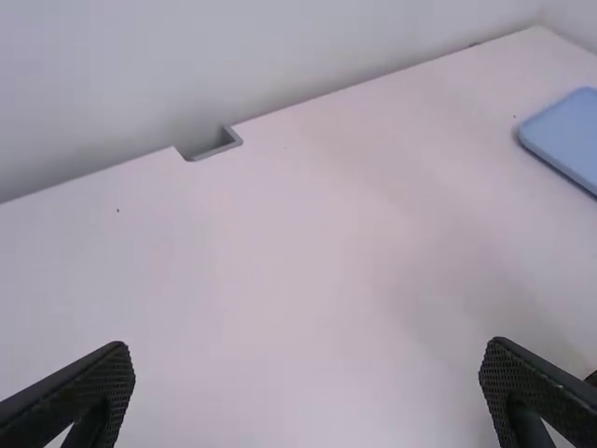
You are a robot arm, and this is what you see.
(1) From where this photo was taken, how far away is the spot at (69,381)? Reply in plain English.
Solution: The picture puts the spot at (69,381) at a depth of 7.1 centimeters.
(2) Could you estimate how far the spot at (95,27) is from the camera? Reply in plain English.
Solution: Along the camera's viewing axis, the spot at (95,27) is 27.8 centimeters out.
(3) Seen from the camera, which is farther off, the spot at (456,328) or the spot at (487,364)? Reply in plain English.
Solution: Between the spot at (456,328) and the spot at (487,364), the greater distance from the camera belongs to the spot at (456,328).
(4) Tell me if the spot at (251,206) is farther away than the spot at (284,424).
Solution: Yep
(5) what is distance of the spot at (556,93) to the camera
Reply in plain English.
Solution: The z-distance from the camera to the spot at (556,93) is 59.4 centimeters.
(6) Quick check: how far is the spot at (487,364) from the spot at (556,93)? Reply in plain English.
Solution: Between the spot at (487,364) and the spot at (556,93), the distance is 67.1 centimeters.
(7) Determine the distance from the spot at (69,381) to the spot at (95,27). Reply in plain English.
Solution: The distance from the spot at (69,381) to the spot at (95,27) is 30.1 centimeters.
